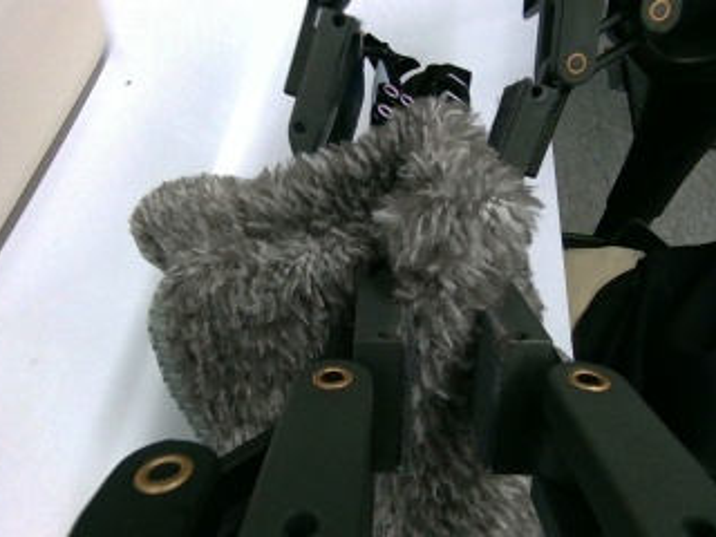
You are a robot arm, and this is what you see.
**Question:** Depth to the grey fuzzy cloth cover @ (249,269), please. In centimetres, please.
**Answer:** 10.4 cm

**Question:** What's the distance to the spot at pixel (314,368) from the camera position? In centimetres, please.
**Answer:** 7.3 cm

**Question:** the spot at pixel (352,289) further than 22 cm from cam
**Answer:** no

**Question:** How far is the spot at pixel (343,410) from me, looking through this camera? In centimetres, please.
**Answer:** 6.3 cm

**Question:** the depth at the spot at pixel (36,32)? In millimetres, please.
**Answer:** 250 mm

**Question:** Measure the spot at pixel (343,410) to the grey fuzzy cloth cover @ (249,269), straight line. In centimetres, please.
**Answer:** 4.9 cm

